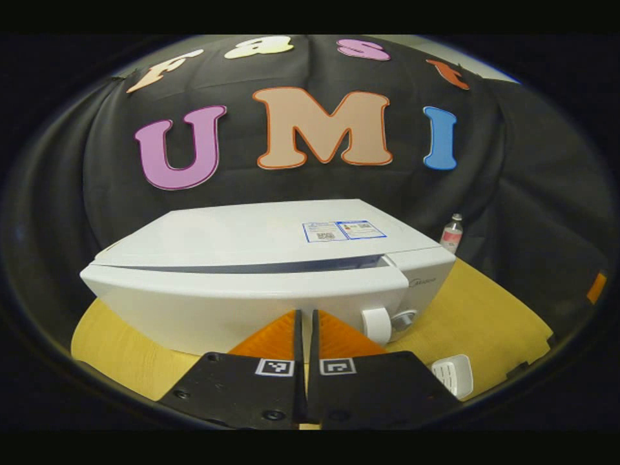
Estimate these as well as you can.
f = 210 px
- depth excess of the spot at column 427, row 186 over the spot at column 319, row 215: 229 millimeters.
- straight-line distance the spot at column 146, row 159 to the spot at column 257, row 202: 402 millimeters.
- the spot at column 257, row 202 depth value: 525 millimeters.
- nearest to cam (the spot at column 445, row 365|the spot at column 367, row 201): The spot at column 445, row 365.
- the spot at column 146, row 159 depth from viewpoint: 443 millimeters.
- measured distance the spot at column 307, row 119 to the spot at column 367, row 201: 301 millimeters.
